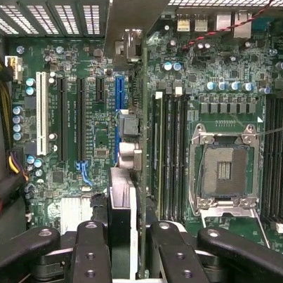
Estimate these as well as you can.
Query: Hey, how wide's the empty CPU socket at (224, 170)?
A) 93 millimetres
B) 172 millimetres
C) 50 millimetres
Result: C)
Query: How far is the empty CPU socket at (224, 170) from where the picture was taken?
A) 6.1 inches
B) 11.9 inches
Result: B)
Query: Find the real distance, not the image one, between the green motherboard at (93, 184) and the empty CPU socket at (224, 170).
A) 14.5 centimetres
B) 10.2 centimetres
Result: A)
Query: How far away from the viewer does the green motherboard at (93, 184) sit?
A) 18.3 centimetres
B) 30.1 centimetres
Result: B)
